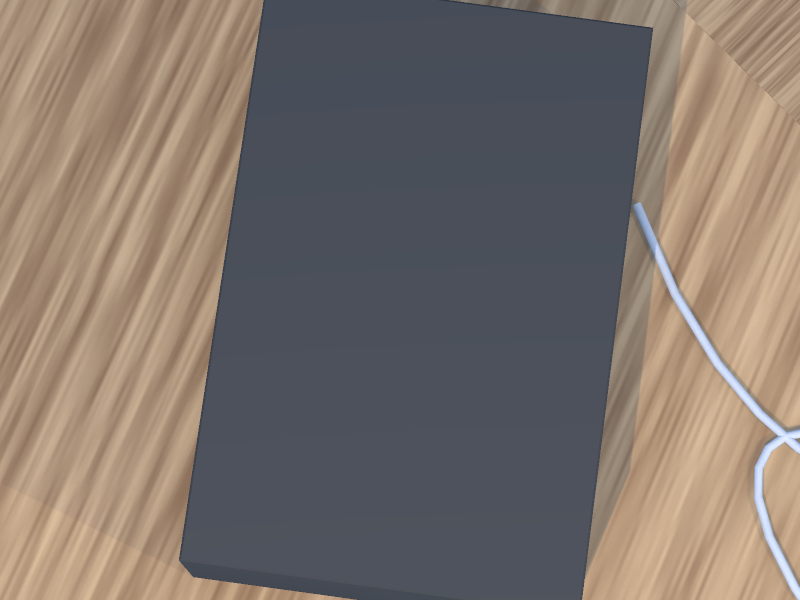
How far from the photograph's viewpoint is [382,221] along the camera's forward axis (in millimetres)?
946

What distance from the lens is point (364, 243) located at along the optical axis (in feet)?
3.097

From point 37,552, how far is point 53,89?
6.98 inches

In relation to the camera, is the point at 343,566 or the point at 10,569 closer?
the point at 343,566

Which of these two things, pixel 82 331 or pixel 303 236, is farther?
pixel 82 331

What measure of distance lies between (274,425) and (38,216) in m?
0.151

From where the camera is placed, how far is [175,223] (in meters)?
1.024

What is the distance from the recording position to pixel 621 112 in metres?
0.953

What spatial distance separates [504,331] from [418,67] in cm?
9.9

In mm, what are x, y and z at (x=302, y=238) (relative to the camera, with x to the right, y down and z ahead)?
(-34, -22, 944)

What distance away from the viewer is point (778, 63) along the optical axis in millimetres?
1037

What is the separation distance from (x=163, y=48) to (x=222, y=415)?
174 mm

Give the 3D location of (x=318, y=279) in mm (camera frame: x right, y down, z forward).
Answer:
(-28, -7, 942)

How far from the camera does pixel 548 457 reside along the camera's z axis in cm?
93.1

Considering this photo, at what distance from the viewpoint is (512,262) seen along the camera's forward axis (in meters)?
0.943

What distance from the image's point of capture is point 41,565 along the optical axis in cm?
100.0

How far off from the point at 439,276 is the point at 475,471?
70mm

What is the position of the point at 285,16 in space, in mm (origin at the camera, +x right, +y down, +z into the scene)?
(-41, -101, 958)

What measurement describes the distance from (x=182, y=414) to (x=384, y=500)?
11.5 cm

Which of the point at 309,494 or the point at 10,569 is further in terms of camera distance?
the point at 10,569

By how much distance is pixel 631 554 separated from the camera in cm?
100.3
